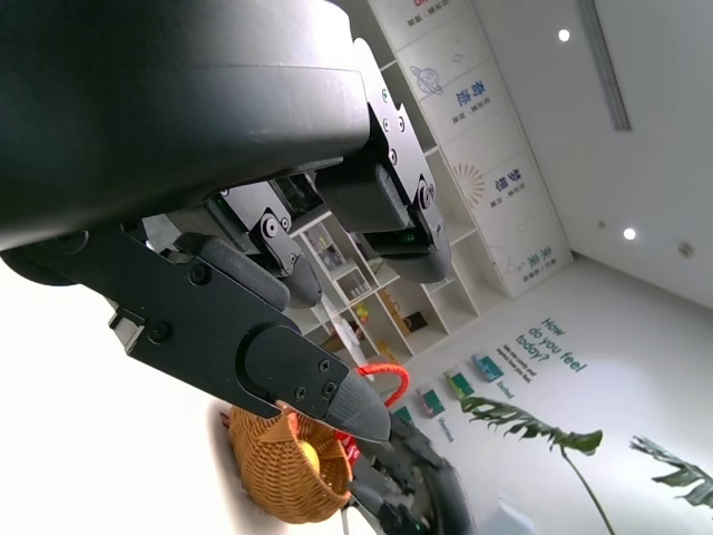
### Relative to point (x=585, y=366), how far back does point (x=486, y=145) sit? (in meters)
~0.47 metres

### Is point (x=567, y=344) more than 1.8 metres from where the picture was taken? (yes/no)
Yes

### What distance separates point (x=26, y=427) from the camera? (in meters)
~0.30 metres

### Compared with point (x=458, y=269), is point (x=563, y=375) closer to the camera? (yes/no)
Yes

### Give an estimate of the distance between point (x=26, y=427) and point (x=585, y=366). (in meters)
~3.27 metres

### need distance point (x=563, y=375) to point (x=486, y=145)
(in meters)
~1.81 metres

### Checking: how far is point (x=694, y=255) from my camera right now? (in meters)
~2.64 metres

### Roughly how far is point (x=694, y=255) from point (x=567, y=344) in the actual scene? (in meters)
~1.00 metres

